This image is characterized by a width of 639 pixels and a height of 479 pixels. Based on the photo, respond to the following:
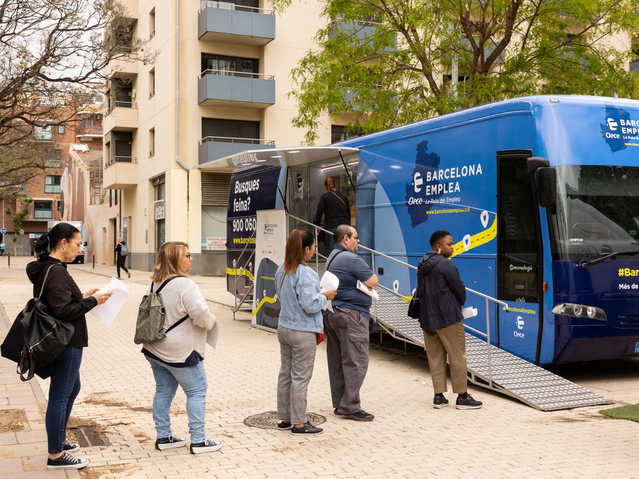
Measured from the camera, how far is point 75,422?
670 centimetres

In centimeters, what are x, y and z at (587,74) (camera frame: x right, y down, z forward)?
(590, -364, 1572)

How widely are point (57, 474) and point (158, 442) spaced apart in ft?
2.97

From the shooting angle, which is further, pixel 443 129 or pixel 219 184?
pixel 219 184

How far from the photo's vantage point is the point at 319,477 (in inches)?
202

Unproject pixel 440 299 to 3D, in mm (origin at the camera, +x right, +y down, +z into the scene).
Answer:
(1231, 608, 7269)

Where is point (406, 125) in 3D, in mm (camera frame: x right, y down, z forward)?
(1311, -1717, 10748)

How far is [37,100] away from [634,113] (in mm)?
13500

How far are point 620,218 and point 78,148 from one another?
52294 millimetres

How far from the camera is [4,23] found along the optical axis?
15.3m

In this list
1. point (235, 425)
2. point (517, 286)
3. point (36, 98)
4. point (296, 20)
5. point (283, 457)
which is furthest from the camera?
point (296, 20)

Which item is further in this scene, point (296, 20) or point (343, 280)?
point (296, 20)

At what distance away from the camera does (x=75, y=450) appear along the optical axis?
559 centimetres

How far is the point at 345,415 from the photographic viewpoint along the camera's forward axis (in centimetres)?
696

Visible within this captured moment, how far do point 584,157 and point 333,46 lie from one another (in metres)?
9.30

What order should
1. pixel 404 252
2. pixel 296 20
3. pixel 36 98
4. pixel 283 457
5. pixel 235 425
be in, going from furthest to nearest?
pixel 296 20
pixel 36 98
pixel 404 252
pixel 235 425
pixel 283 457

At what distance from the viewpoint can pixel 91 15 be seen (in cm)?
1572

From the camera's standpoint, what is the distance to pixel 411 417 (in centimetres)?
702

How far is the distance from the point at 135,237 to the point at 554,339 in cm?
3263

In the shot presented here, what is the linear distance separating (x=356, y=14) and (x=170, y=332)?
40.1 ft

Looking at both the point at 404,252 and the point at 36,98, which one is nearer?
the point at 404,252

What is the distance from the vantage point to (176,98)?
30170 mm

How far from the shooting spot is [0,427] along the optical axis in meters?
6.36
